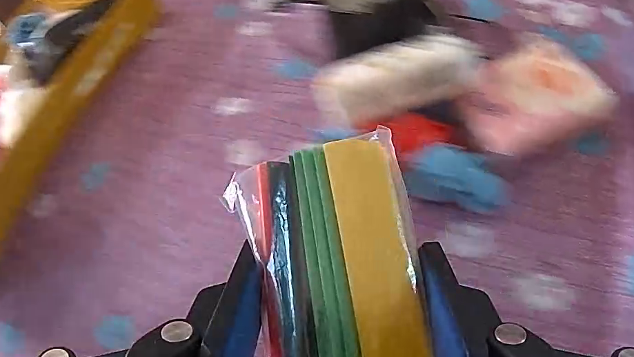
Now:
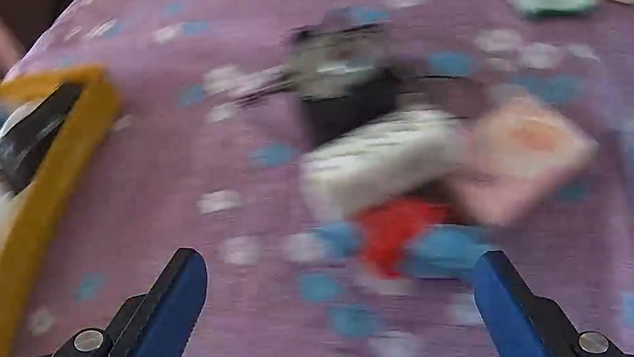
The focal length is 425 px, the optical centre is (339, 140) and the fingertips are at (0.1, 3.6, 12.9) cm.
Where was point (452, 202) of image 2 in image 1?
[459, 125]
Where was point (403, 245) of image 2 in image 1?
[402, 157]
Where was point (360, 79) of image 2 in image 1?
out of view
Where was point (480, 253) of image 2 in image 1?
[479, 177]
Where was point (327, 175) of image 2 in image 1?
[337, 80]
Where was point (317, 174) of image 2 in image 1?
[328, 79]
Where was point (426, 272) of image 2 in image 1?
[422, 190]
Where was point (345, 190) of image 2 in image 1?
[353, 94]
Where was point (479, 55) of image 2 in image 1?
[513, 5]
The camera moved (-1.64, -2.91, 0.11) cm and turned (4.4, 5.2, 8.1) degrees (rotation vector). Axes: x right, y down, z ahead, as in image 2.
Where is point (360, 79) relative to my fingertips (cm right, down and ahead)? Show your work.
Same point in image 1: out of view, so can't triangulate
Estimated depth ≈ 23.2 cm
Right of the camera = (x − centre x) × depth ÷ focal length = (360 − 339) × 23.2 ÷ 425 = 1.1 cm
Down from the camera = (y − centre y) × depth ÷ focal length = (79 − 140) × 23.2 ÷ 425 = -3.3 cm
Offset = (right, down, depth) − fingertips = (1.1, -3.3, 23.2) − (0.1, 3.6, 12.9) = (1.0, -6.9, 10.3) cm
Between the fingers? no
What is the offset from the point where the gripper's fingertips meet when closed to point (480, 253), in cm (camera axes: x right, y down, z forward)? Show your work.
Same point in image 1: (479, 177)
Lens distortion: too large to triangulate
Estimated depth ≈ 18.3 cm
Right of the camera ≈ 6.5 cm
Down from the camera ≈ 5.2 cm
Offset = (right, down, depth) − fingertips = (6.5, 5.2, 18.3) − (0.1, 3.6, 12.9) = (6.4, 1.6, 5.4) cm
Between the fingers? no
